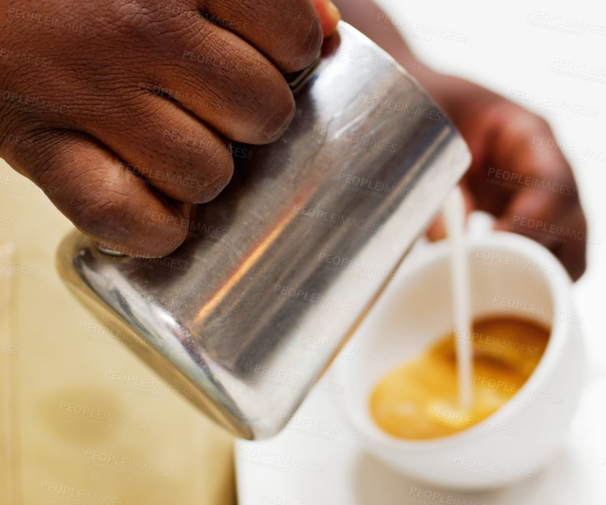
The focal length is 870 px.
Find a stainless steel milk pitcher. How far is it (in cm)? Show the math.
Position in the image: (285, 243)
Edges: (163, 376), (424, 94)
Size in the image = sqrt((424 - 163)^2 + (376 - 94)^2) = 384 px
Actual size: about 9.4 cm
Distance from the camera = focal length * actual size / size in the image = 870 * 9.4 / 384 = 21.3 cm
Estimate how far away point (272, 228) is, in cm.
20.8
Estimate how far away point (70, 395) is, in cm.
28.6
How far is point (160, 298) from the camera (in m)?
0.203
